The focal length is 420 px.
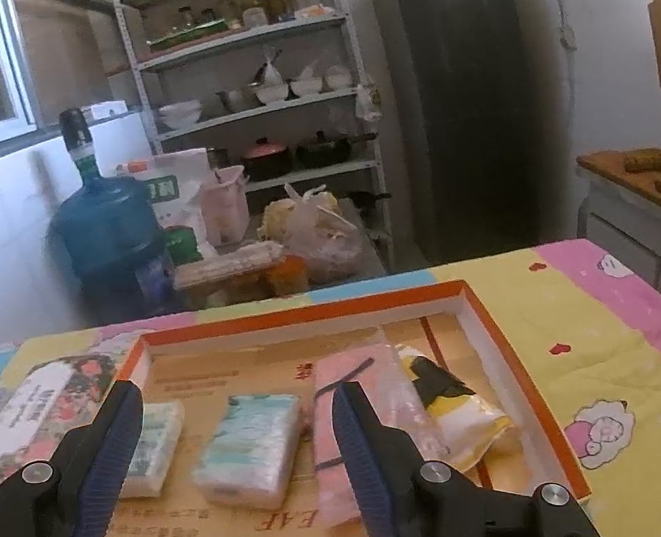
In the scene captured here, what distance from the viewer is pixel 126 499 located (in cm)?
22.1

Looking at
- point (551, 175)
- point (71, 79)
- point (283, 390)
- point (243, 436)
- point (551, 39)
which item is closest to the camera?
point (243, 436)

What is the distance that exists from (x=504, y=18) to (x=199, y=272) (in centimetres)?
161.5

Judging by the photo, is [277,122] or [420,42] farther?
[277,122]

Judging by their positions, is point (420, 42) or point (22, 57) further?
point (420, 42)

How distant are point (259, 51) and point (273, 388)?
2.03 metres

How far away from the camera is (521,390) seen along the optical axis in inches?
9.74

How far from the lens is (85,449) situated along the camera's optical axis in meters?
0.07

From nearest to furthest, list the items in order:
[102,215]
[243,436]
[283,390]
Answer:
[243,436], [283,390], [102,215]

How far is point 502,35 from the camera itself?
1.51 meters

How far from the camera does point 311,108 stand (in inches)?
80.81

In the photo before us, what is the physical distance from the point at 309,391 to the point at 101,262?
2.711ft

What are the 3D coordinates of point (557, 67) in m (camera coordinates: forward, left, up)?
(1.589, -1.100, 0.907)

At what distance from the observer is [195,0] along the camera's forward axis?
5.847 ft

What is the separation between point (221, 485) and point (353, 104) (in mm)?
2106

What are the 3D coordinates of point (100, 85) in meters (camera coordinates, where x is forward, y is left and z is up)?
(1.660, 1.051, 0.902)

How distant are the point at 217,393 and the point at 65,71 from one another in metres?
1.67

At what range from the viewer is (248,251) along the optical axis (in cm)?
103.3

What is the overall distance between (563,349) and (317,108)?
1.98m

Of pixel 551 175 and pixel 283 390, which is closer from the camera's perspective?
pixel 283 390

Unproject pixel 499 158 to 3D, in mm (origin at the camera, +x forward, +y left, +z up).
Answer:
(1768, -784, 488)

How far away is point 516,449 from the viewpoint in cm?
22.6

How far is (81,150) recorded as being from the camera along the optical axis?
33.75 inches
